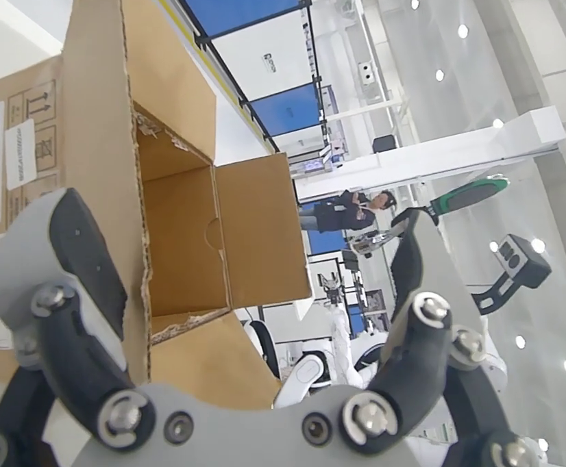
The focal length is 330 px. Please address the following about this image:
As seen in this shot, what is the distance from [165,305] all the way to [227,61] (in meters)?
3.364

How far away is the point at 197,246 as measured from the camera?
1.655 feet

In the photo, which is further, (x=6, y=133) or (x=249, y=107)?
(x=249, y=107)

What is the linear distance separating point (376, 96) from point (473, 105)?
67.10 inches

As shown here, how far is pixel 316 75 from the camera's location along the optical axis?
363.1 cm

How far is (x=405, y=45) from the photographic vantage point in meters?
6.098

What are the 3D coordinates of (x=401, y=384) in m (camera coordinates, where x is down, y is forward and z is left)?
(0.031, 0.073, -0.024)

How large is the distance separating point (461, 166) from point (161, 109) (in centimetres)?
519.6

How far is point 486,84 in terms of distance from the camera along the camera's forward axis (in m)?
4.988

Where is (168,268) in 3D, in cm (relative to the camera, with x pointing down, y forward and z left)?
(5.6, 50.8, 18.0)

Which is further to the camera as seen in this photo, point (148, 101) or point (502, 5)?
point (502, 5)

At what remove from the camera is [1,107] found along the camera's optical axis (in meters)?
0.233

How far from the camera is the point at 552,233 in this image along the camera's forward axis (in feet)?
16.062

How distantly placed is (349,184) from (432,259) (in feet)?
17.608

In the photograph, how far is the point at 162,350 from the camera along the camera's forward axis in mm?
292

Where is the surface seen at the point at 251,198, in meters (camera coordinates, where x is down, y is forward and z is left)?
(-0.055, 0.501, 0.047)

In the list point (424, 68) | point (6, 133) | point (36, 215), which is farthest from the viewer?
point (424, 68)

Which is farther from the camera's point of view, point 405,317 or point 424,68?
point 424,68

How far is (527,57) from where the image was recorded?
168.27 inches

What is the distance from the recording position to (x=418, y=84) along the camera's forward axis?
6.147 metres

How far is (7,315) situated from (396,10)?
767.2 centimetres

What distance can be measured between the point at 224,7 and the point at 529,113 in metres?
3.989

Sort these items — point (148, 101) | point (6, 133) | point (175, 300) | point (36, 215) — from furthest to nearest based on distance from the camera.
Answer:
point (175, 300) → point (148, 101) → point (6, 133) → point (36, 215)
